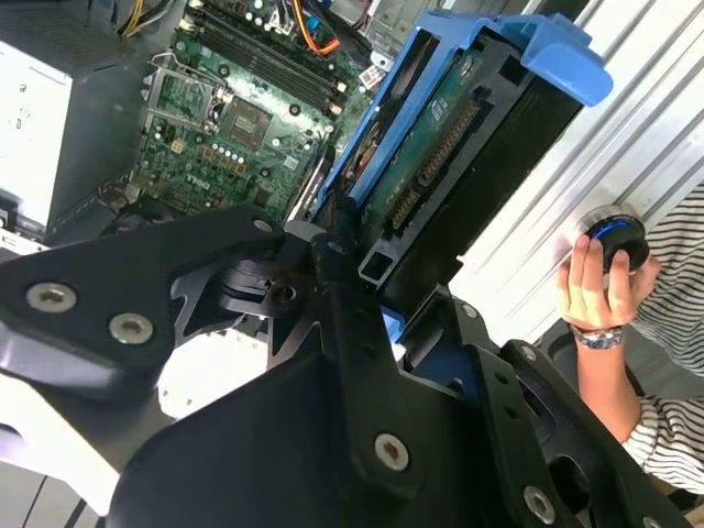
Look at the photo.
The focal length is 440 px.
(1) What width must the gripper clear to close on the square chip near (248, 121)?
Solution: 4.0 centimetres
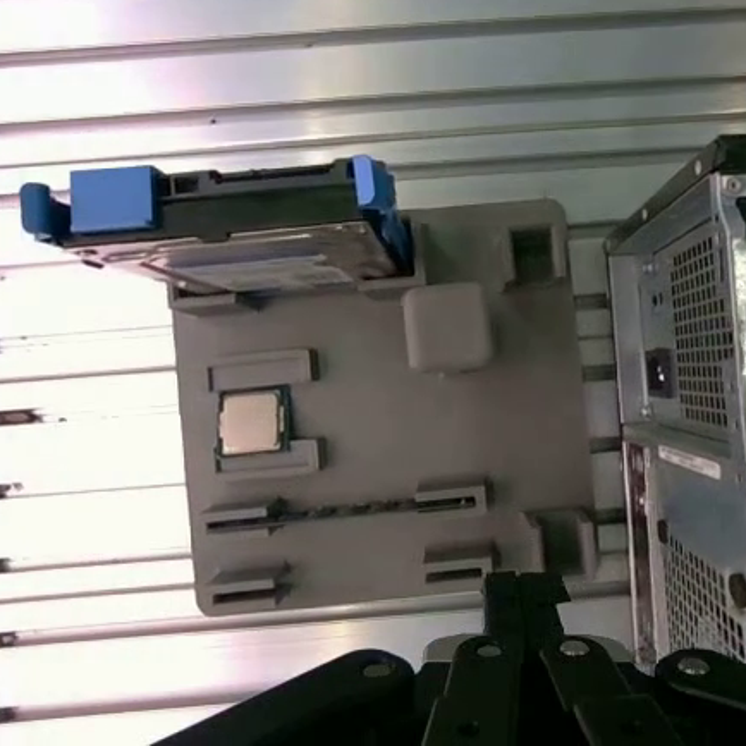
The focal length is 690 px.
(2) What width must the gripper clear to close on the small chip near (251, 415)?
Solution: 3.5 centimetres
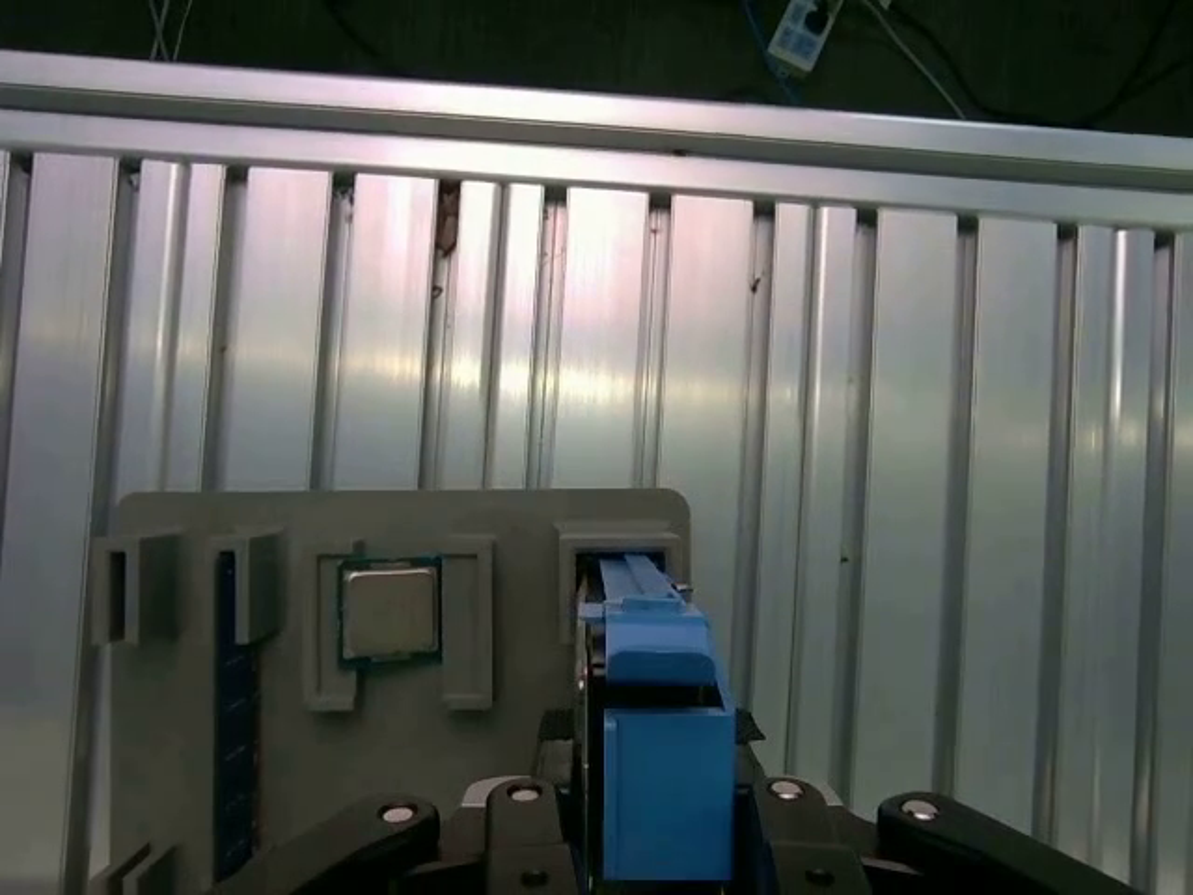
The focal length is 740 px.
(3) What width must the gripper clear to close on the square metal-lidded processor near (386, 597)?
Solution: 3.2 centimetres
